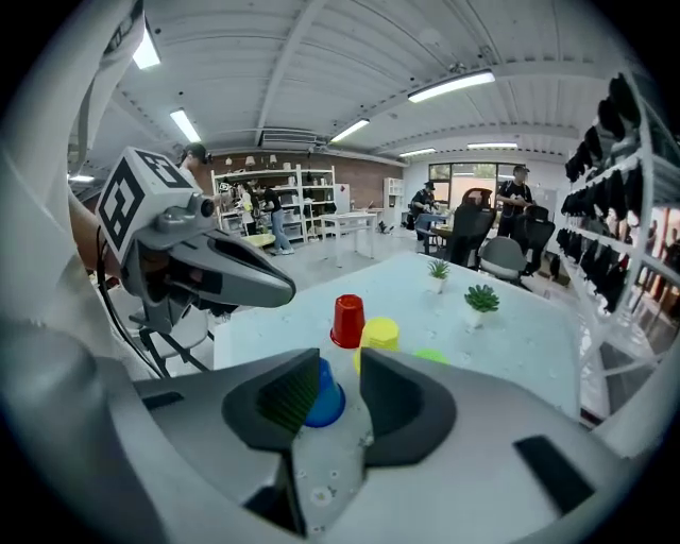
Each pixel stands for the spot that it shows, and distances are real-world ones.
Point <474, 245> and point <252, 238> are 2.1 metres apart.
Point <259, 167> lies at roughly 3.2 metres from the camera.
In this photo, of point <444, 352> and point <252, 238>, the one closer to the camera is point <444, 352>.
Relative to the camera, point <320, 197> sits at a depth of 4.2 metres.
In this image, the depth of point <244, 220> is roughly 2.8 metres.
